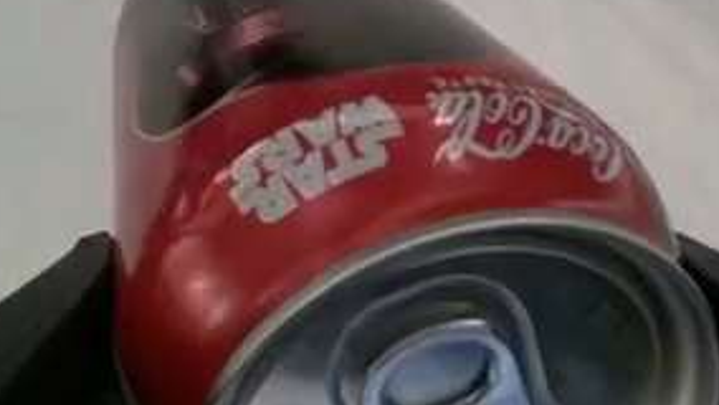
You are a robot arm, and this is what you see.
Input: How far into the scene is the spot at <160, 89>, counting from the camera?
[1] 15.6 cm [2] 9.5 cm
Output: 2
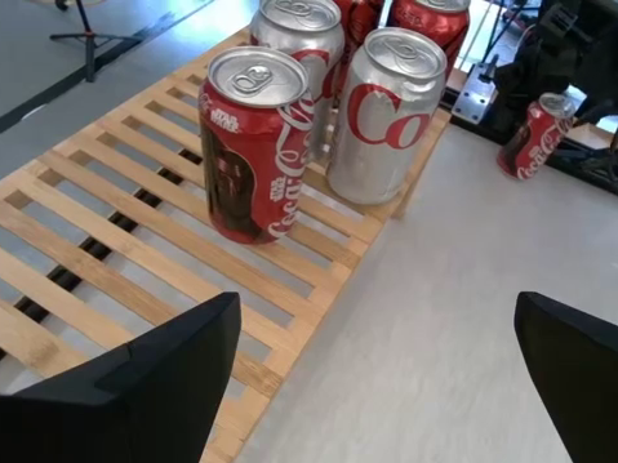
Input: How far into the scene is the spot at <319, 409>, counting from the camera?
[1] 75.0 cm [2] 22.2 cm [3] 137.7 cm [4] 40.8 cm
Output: 4
